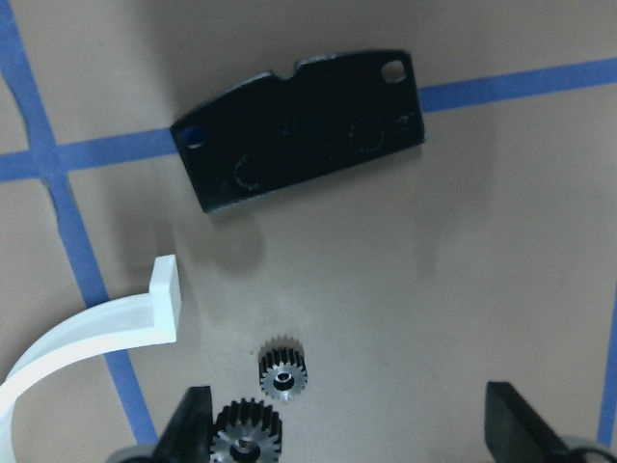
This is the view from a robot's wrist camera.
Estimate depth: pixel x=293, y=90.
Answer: 0.157 meters
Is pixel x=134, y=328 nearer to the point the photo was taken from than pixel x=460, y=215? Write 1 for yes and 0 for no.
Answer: 1
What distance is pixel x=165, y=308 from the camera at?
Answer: 0.164 meters
